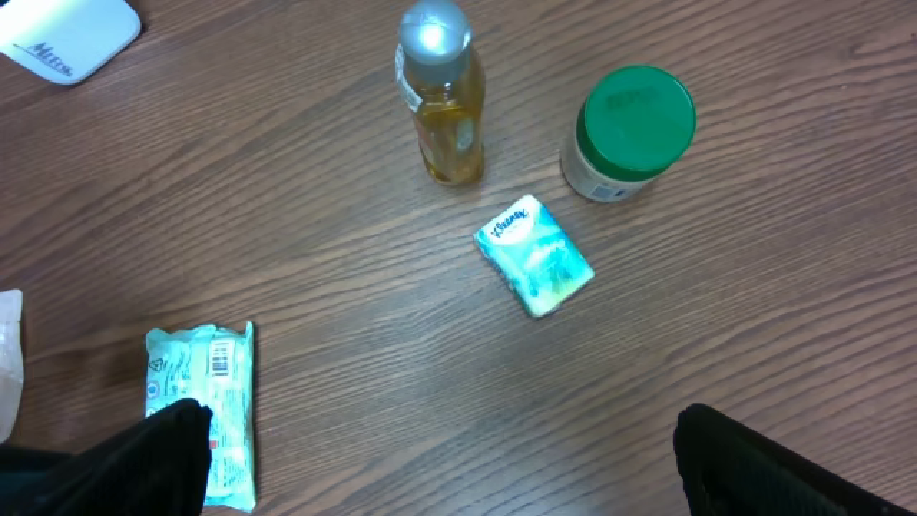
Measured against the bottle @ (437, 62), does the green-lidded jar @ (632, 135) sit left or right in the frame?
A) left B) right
B)
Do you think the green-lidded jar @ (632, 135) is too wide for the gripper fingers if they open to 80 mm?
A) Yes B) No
B)
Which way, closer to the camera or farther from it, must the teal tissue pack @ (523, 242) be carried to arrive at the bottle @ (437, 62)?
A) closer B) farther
A)
